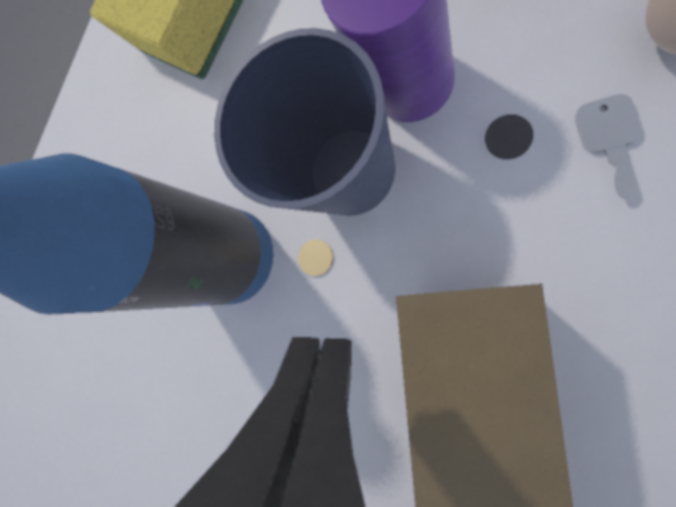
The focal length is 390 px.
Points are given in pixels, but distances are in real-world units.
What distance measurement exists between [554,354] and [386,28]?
166 millimetres

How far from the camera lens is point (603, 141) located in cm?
18.5

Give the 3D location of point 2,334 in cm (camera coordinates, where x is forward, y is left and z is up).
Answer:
(32.2, 25.9, -6.3)

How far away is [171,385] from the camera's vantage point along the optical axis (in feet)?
0.865

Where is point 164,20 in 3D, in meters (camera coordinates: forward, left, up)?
(0.240, 0.102, 0.138)

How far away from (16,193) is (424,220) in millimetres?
172

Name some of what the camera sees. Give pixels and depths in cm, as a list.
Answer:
- key (611, 137): 18.4 cm
- block (482, 399): 14.1 cm
- cup (306, 126): 21.8 cm
- coin (316, 257): 23.4 cm
- cylinder (402, 49): 15.7 cm
- bottle (86, 237): 13.8 cm

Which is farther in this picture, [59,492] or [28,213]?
[59,492]

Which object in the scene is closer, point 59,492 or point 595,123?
point 595,123

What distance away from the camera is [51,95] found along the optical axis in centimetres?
164.6

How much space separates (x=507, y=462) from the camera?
136 mm

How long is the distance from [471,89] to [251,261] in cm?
15.5

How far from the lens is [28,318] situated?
0.314m

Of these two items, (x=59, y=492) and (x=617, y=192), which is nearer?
(x=617, y=192)

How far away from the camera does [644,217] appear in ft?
0.588

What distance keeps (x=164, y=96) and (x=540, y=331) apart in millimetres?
285

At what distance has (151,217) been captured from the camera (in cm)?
15.9

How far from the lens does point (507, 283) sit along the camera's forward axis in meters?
0.198
